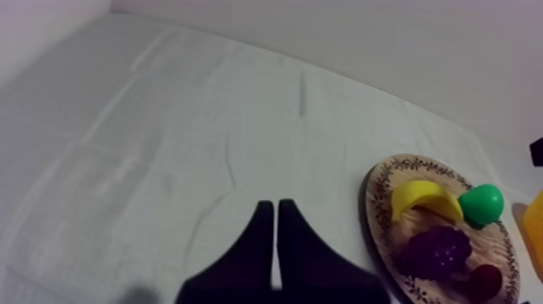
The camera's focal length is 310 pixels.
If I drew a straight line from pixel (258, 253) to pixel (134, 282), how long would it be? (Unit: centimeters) 23.3cm.
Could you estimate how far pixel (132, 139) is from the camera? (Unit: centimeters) 38.1cm.
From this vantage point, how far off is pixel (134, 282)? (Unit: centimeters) 25.6cm.
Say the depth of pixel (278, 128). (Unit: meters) 0.470m.
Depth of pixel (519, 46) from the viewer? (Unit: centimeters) 52.2cm.
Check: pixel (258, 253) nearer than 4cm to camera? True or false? False.
